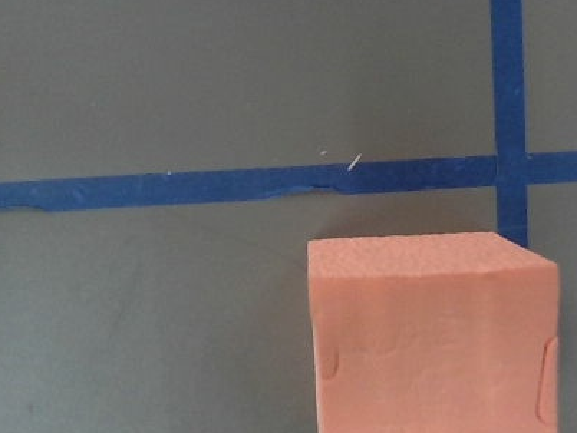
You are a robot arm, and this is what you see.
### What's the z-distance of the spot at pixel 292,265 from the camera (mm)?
It's roughly 209mm from the lens.

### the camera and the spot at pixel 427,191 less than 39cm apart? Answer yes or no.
yes

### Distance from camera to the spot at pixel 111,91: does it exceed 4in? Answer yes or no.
yes

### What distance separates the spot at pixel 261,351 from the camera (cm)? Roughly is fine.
21cm or so.

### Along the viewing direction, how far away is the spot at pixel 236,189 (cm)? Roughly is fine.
About 21cm.

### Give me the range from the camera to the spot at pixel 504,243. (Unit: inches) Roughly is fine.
About 7in.

